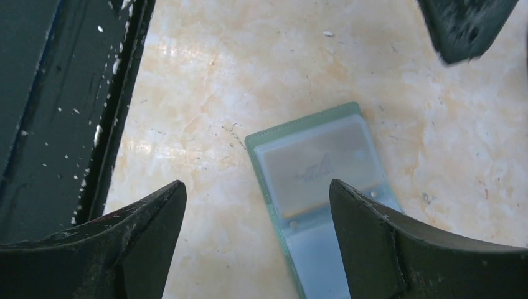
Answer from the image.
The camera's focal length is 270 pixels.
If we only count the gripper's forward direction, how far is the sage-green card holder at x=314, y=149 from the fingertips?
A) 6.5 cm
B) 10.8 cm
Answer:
A)
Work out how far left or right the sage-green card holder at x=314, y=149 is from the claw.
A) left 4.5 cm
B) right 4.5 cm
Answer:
B)
